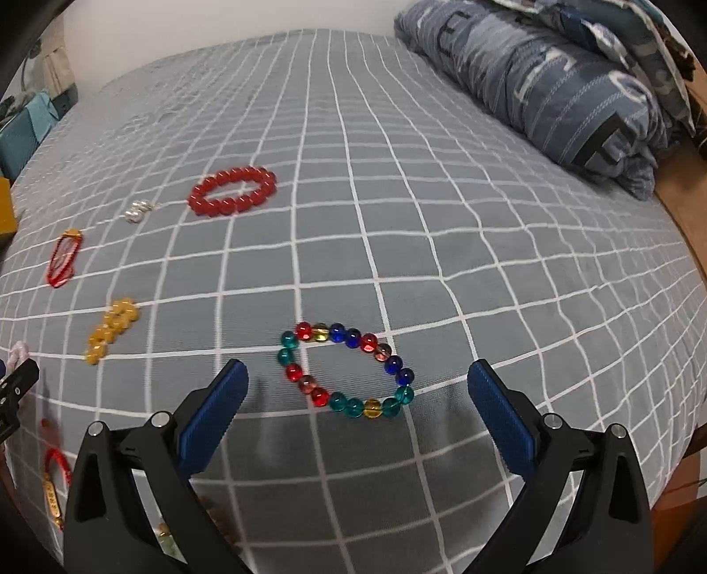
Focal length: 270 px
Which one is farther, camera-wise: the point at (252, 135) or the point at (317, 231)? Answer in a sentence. The point at (252, 135) is more distant.
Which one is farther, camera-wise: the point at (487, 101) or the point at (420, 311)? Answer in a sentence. The point at (487, 101) is more distant.
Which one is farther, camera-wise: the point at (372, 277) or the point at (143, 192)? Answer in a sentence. The point at (143, 192) is more distant.
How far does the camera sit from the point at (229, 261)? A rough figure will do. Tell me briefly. Approximately 0.17 meters.
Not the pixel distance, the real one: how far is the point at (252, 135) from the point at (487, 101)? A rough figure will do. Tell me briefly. approx 0.49 meters
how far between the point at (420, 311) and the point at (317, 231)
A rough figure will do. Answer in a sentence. They're about 0.09 meters apart.
